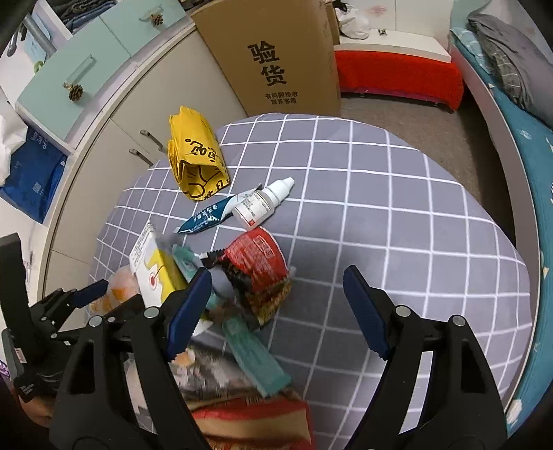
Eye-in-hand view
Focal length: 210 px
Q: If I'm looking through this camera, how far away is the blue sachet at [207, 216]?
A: About 7.7 in.
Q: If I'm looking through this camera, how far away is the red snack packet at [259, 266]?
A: About 5.6 in.
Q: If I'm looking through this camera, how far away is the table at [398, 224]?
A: About 6.0 in.
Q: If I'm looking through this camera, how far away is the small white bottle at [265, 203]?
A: About 6.8 in.
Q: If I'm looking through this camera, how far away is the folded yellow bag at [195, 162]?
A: About 6.9 in.
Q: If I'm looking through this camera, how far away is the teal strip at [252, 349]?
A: About 5.4 in.
